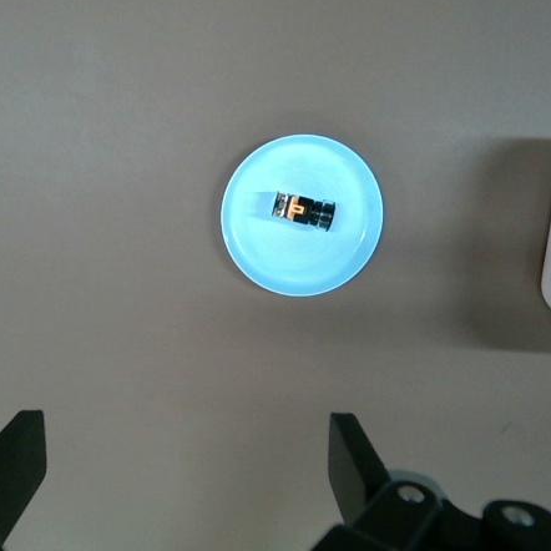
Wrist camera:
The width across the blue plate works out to 186 millimeters.
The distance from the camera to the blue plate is 577 millimeters.
